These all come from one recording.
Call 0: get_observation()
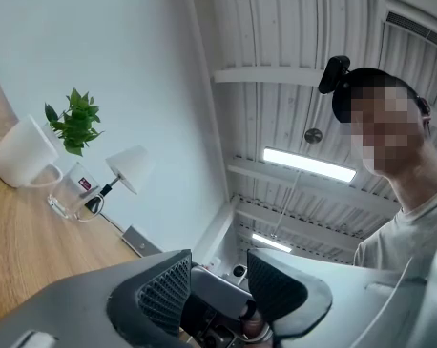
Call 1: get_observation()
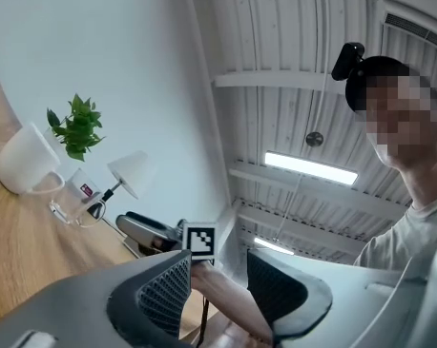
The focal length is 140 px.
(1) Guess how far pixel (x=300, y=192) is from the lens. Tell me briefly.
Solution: From the lens, pixel (x=300, y=192) is about 2.36 m away.
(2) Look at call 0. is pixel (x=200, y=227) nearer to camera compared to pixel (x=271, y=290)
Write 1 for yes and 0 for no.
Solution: 0
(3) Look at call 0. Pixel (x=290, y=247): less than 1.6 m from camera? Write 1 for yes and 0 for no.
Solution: 0
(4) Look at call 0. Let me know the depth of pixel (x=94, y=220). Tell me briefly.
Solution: Seen from the camera, pixel (x=94, y=220) lies at a depth of 0.41 m.
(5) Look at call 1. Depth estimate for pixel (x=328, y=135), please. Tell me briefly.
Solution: The distance between the lens and pixel (x=328, y=135) is 1.77 m.
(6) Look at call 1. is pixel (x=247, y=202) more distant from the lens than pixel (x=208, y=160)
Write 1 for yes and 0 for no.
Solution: 1
